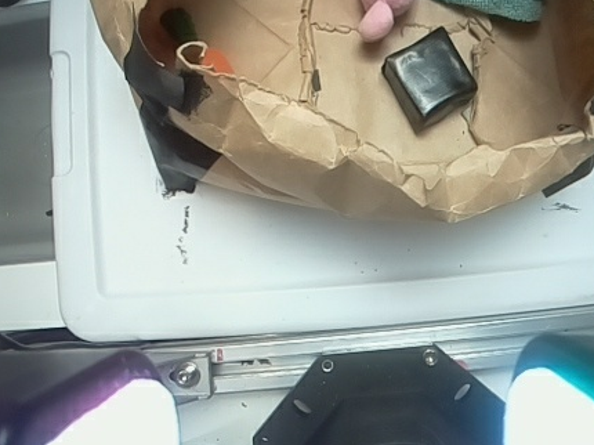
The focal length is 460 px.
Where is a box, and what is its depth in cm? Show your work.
Location: (431, 75)
Endpoints: (410, 46), (448, 113)
Size in the image = √((448 - 410)² + (113 - 46)²) = 77 px
True size ≈ 4.8 cm
Distance from the camera = focal length × true size / size in the image = 460 × 4.8 / 77 = 28.7 cm
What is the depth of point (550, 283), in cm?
28.5
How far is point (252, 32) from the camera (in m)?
0.302
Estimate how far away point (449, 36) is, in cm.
30.0
